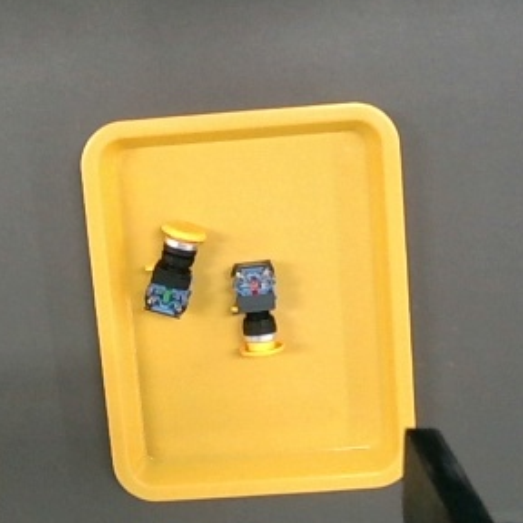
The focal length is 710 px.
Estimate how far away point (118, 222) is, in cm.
61.6
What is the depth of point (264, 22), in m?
0.601
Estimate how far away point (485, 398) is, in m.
0.626
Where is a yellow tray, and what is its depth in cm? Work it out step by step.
Pixel: (295, 186)
Endpoints: (237, 113), (266, 492)
Size in pixels = sqrt((266 - 237)**2 + (492 - 113)**2) = 380 px
Physical size ~ 33.2 cm
Depth = focal length * physical size / size in pixels = 710 * 33.2 / 380 = 62.0 cm
